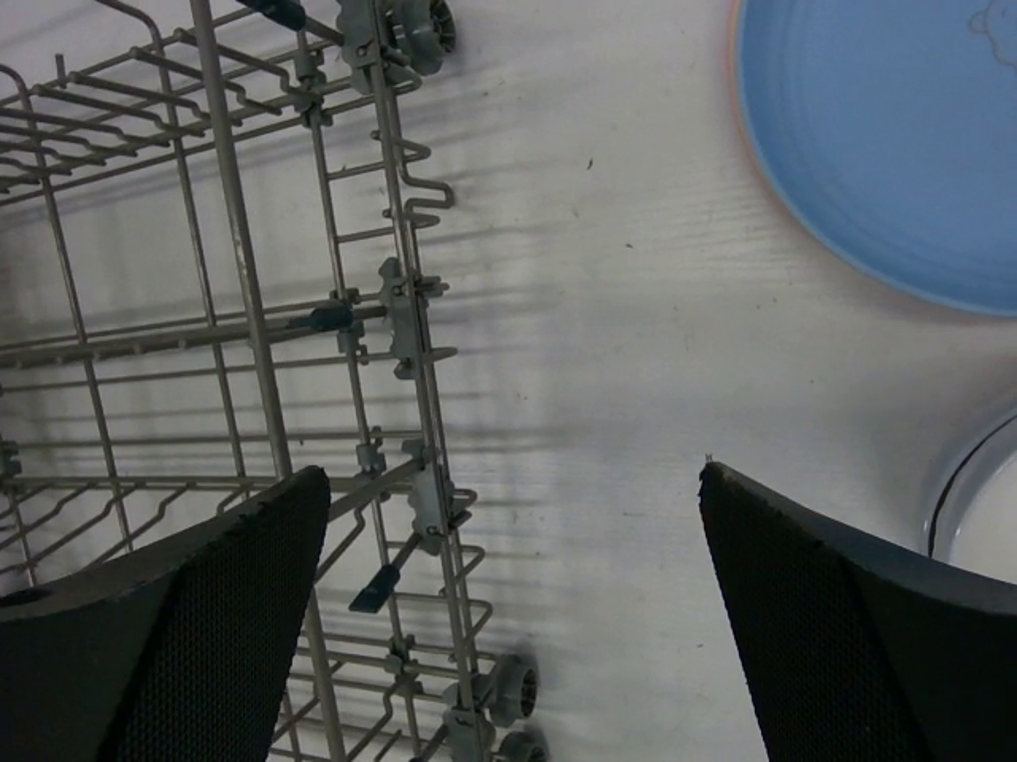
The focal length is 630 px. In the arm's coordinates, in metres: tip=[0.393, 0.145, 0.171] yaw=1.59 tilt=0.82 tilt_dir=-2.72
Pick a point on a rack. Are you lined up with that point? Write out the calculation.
Rack: at (415, 689)
Going straight down, the gripper lands at: (646, 386)
Offset right in the picture ≈ -0.112 m
Offset up in the picture ≈ -0.166 m
Picture right, in the arm's axes = (cos(yaw), sin(yaw)) = (cos(1.59), sin(1.59)) = (-0.019, 1.000)
Picture up, in the arm's axes = (-sin(yaw), cos(yaw)) = (-1.000, -0.019)
Move = offset right * picture right + offset up * picture up = -0.112 * (-0.019, 1.000) + (-0.166) * (-1.000, -0.019) = (0.168, -0.109) m
Target = tip + move = (0.393, 0.145) + (0.168, -0.109) = (0.561, 0.036) m
Distance to move = sqrt(0.168^2 + (-0.109)^2) = 0.200 m
Lined up (within 0.02 m)? 0.200 >= 0.02, so no
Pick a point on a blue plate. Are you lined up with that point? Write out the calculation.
Blue plate: at (877, 102)
Going straight down, the gripper lands at: (646, 386)
Offset right in the picture ≈ 0.086 m
Offset up in the picture ≈ 0.111 m
Picture right, in the arm's axes = (cos(yaw), sin(yaw)) = (cos(1.59), sin(1.59)) = (-0.019, 1.000)
Picture up, in the arm's axes = (-sin(yaw), cos(yaw)) = (-1.000, -0.019)
Move = offset right * picture right + offset up * picture up = 0.086 * (-0.019, 1.000) + 0.111 * (-1.000, -0.019) = (-0.113, 0.084) m
Target = tip + move = (0.393, 0.145) + (-0.113, 0.084) = (0.280, 0.229) m
Distance to move = sqrt((-0.113)^2 + 0.084^2) = 0.141 m
Lined up (within 0.02 m)? 0.141 >= 0.02, so no
